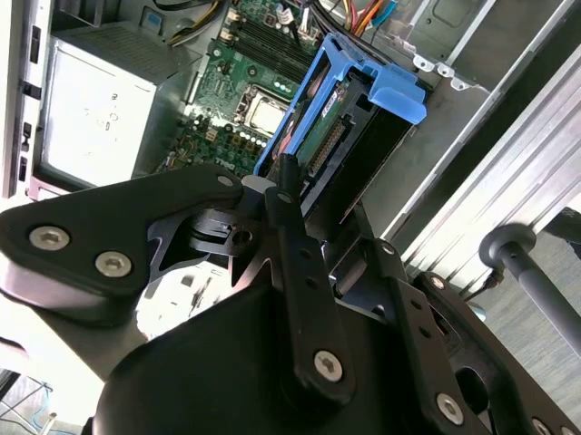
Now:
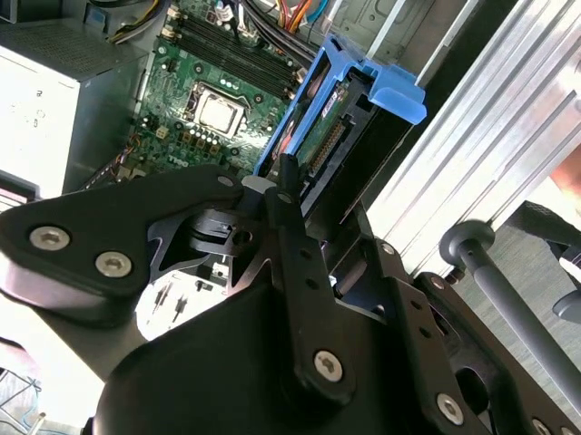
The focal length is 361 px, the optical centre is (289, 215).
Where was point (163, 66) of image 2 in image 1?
[218, 69]
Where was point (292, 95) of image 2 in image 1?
hidden
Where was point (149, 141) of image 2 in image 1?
[197, 144]
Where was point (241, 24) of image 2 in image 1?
[303, 27]
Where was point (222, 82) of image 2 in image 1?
[276, 84]
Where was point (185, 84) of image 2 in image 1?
[238, 87]
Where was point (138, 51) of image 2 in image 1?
[192, 53]
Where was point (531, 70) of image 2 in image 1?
out of view
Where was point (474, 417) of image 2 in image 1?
on the gripper
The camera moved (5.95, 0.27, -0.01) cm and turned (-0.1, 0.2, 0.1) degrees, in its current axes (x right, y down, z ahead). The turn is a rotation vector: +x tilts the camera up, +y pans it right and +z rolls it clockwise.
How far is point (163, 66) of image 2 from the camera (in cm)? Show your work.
Same point in image 1: (218, 69)
Lens distortion: small
Corrected for the turn = (218, 69) rotated by (0.1, -0.2, -0.1) degrees = (216, 68)
Parallax in x = 216 − 163 = 53 px
Pixels from centre = 216 − 289 = -73 px
Depth = (focal length × move right − pixels from centre × move ahead) / parallax = (361 × 5.95 − (-73) × (-0.01)) / 53 = (2147.95 − 0.73) / 53 = 2147.22 / 53 = 40.5 cm
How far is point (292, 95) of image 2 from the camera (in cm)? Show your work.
Same point in image 1: hidden, so can't triangulate
Depth by eye ≈ 40.6 cm
